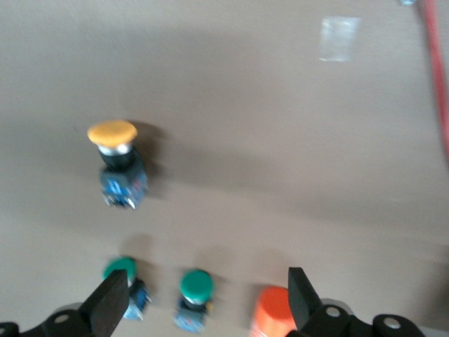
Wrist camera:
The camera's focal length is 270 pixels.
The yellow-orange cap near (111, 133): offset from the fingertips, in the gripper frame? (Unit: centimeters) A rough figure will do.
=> You'd move 9 centimeters to the left, 9 centimeters up and 8 centimeters forward.
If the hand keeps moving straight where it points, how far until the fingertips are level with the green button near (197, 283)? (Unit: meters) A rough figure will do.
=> Roughly 0.14 meters.
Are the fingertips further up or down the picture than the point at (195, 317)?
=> In the picture, the fingertips appear further up.
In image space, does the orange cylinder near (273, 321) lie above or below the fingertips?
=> The orange cylinder near (273, 321) appears below the fingertips in the camera image.
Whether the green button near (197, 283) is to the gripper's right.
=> No
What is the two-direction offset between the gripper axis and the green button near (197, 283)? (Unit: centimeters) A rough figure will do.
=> The in-plane displacement from the gripper axis to the green button near (197, 283) amounts to 2 centimeters to the left and 8 centimeters down.
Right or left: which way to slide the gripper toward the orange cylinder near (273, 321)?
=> The orange cylinder near (273, 321)? right.
